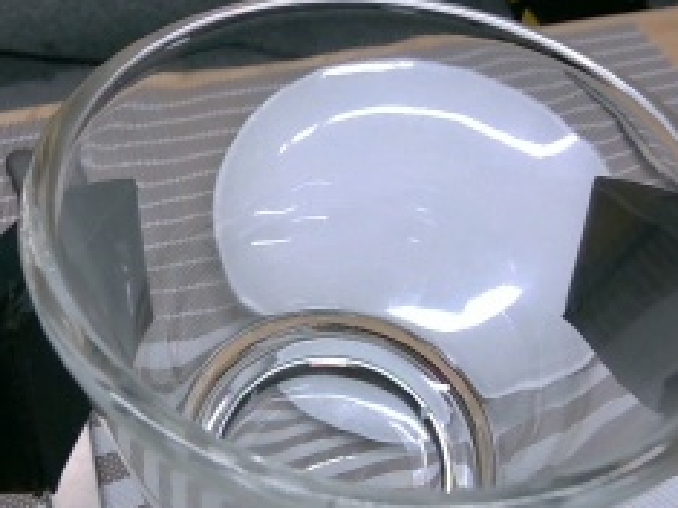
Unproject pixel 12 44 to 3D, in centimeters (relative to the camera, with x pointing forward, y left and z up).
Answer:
(123.9, 66.3, 42.5)

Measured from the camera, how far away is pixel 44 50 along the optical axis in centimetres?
124.0

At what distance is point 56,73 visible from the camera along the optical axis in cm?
121.4

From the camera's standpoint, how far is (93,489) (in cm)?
23.0

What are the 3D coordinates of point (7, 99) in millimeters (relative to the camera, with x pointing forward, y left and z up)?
(1162, 631, 293)

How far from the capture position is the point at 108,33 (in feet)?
4.236

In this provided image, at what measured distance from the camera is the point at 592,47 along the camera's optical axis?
41.2cm

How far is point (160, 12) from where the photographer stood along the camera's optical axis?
134.5 cm

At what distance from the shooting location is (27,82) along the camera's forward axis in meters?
1.192

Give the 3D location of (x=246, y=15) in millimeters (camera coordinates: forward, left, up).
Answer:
(119, 18, 46)

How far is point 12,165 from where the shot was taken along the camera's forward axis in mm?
303

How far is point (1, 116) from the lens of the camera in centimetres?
32.9
